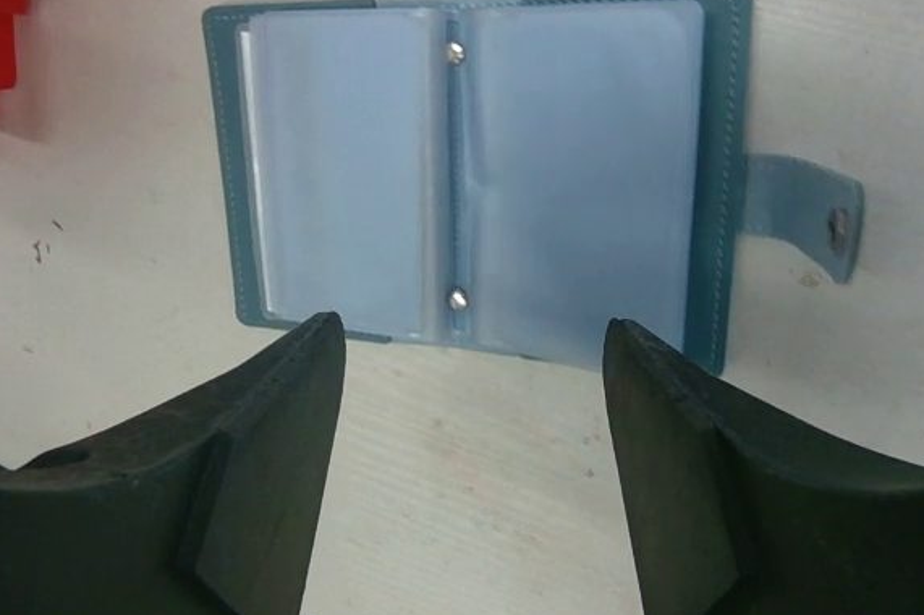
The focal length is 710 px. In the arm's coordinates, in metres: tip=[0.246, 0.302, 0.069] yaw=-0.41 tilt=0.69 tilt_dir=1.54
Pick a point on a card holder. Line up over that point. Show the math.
Card holder: at (492, 175)
Where the gripper would land: (530, 266)
Offset right in the picture ≈ -0.012 m
Offset up in the picture ≈ 0.024 m
Picture right, in the arm's axes = (cos(yaw), sin(yaw)) = (cos(-0.41), sin(-0.41)) = (0.917, -0.399)
Picture up, in the arm's axes = (-sin(yaw), cos(yaw)) = (0.399, 0.917)
Move = offset right × picture right + offset up × picture up = -0.012 × (0.917, -0.399) + 0.024 × (0.399, 0.917) = (-0.001, 0.027) m
New position = tip + move = (0.246, 0.302) + (-0.001, 0.027) = (0.245, 0.329) m
Distance to move = √((-0.001)² + 0.027²) = 0.027 m
Lined up already (within 0.02 m)? 0.027 ≥ 0.02, so no
